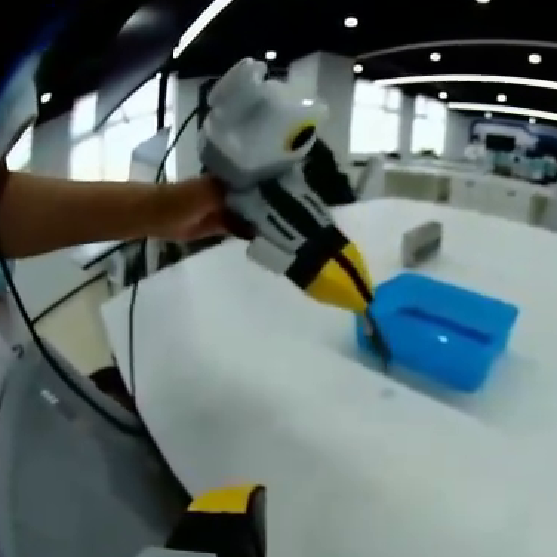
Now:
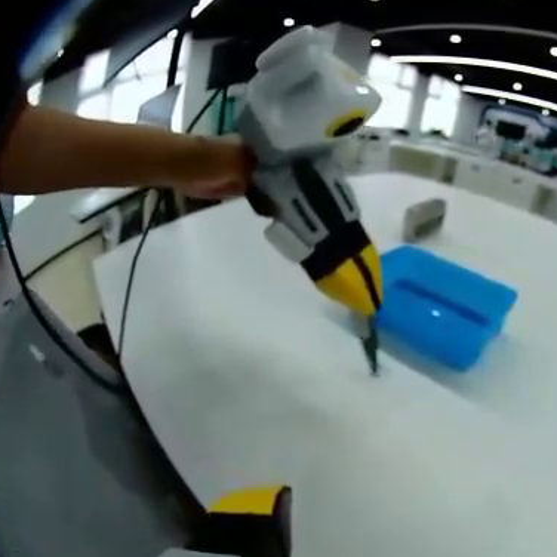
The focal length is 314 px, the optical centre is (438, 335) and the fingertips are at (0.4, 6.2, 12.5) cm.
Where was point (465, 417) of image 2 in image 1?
[475, 435]
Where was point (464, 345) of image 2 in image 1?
[471, 366]
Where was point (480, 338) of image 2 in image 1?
[486, 357]
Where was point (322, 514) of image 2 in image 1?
[336, 536]
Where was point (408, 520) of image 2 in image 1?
[423, 539]
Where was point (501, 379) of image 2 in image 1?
[509, 395]
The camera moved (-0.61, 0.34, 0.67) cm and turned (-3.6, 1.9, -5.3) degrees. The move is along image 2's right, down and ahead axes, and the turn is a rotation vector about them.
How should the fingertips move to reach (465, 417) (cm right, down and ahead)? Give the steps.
Same point in image 1: (475, 435)
Lens distortion: small
With the camera's turn undone = (475, 435) rotated by (3.6, -1.9, 5.3) degrees = (456, 416)
Disparity in x = 456 - 465 = -9 px, too small to triangulate
Estimated depth ≈ 27.0 cm
Right of the camera ≈ 2.4 cm
Down from the camera ≈ 7.2 cm
From the fingertips = (right, down, depth) - fingertips = (2.4, 7.2, 27.0) - (0.4, 6.2, 12.5) = (2.0, 1.0, 14.5) cm
Would the fingertips close on that exact spot? no
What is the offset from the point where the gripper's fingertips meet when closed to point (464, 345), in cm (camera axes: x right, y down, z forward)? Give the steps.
Same point in image 1: (471, 366)
Lens distortion: small
With the camera's turn undone = (471, 366) rotated by (3.6, -1.9, 5.3) degrees = (458, 349)
Disparity in x = 458 - 464 = -6 px, too small to triangulate
Estimated depth ≈ 29.7 cm
Right of the camera = (x - centre x) * depth / focal length = (464 - 438) * 29.7 / 314 = 2.5 cm
Down from the camera = (y - centre y) * depth / focal length = (345 - 335) * 29.7 / 314 = 0.9 cm
From the fingertips = (right, down, depth) - fingertips = (2.5, 0.9, 29.7) - (0.4, 6.2, 12.5) = (2.1, -5.3, 17.2) cm
Would the fingertips close on that exact spot? no
